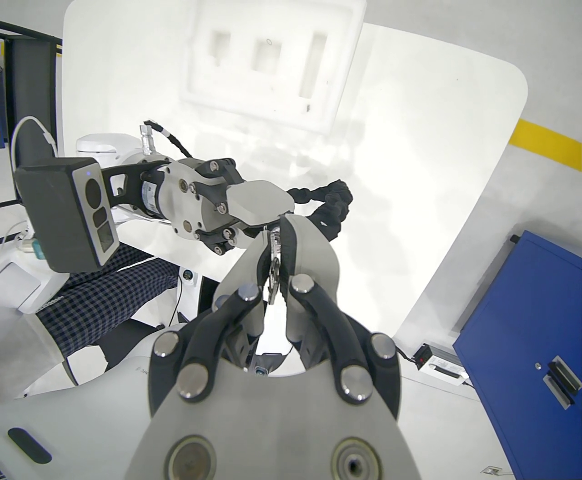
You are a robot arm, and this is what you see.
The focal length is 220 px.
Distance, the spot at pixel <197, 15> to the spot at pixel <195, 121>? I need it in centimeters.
Estimated: 18.5 cm.
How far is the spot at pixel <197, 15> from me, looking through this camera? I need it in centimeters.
Somewhere near 36.9 cm.
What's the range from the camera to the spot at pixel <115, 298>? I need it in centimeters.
Its depth is about 72.6 cm.
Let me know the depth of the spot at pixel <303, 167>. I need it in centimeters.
Estimated at 44.0 cm.
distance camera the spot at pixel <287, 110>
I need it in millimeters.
About 386 mm.
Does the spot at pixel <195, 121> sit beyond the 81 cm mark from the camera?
no
